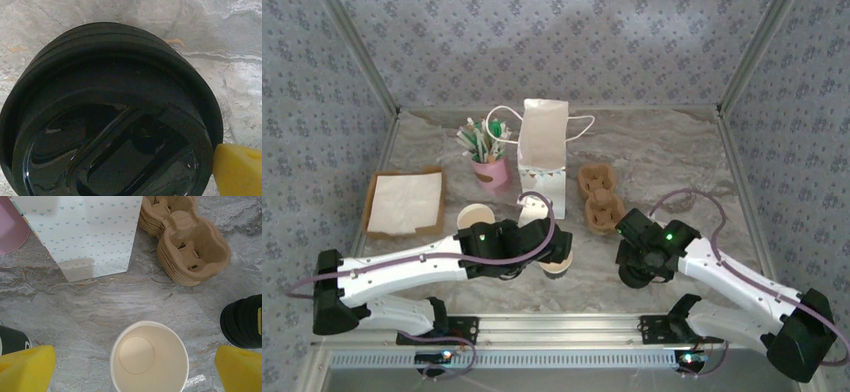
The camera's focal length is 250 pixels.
**How big is the sideways gap from the hand to the black lid at (110, 121), and which way?**
right 0.2 centimetres

**How far above or below the gripper's pointing line is the black lid at (110, 121) in the wrist camera image?**
up 2.0 centimetres

